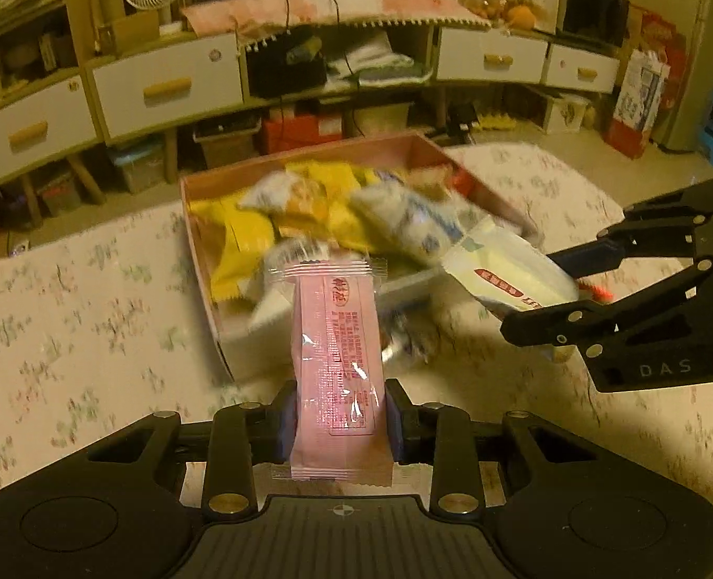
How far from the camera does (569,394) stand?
23.9 centimetres

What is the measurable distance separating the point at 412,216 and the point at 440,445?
218 millimetres

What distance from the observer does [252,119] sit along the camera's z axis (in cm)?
98.1

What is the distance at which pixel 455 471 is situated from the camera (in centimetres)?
6.9

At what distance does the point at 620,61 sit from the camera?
1.166 m

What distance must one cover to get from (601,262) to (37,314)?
441 millimetres

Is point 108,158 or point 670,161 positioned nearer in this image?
point 108,158

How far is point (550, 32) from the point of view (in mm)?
1046

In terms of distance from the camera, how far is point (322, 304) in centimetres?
15.8

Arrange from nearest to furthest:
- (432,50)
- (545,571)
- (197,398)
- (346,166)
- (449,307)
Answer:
(545,571)
(197,398)
(449,307)
(346,166)
(432,50)

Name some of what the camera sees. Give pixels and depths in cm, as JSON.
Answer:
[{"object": "box", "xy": [197, 248], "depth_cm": 27.4}, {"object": "pink snack packet", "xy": [336, 368], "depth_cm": 14.5}, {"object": "flowered tablecloth", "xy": [82, 300], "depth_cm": 28.8}]

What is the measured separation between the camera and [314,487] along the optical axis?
0.636 ft

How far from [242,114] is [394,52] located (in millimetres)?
498

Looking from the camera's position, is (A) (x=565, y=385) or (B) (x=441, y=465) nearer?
(B) (x=441, y=465)

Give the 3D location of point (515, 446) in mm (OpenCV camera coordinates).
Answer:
(36, 35, 78)

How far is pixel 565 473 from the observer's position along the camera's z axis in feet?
0.200

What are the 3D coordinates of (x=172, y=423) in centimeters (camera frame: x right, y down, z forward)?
(-4.6, 3.4, 8.7)

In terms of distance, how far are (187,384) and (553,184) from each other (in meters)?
0.459
